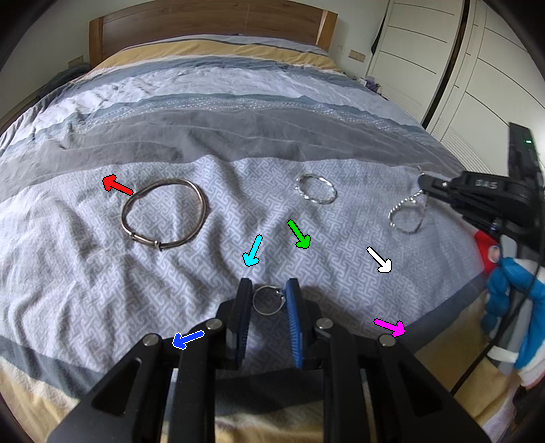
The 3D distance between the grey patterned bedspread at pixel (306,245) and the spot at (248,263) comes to 44 millimeters.
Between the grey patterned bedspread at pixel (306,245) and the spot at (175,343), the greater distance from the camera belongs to the grey patterned bedspread at pixel (306,245).
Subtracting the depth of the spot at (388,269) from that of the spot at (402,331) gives -30 millimeters.
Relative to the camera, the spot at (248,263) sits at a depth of 132 millimeters.
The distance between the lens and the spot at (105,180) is 150 millimeters.
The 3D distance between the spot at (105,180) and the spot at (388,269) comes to 262 millimeters.
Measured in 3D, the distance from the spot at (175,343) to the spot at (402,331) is 144 millimeters.
